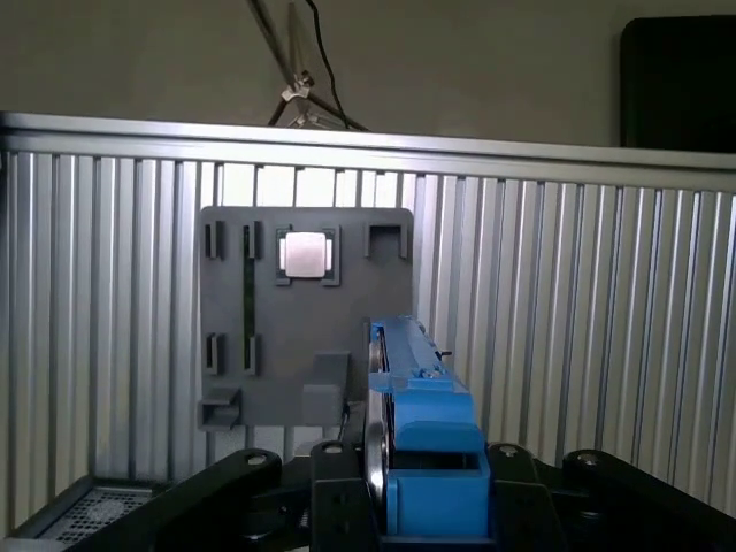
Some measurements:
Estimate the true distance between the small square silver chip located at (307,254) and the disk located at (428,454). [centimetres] 32.9 cm
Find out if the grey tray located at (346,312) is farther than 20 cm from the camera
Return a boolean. true
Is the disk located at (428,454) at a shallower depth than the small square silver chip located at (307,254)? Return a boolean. true
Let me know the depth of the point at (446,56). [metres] 1.251 m
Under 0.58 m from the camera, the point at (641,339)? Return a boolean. true
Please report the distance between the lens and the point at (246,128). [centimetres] 44.1 cm
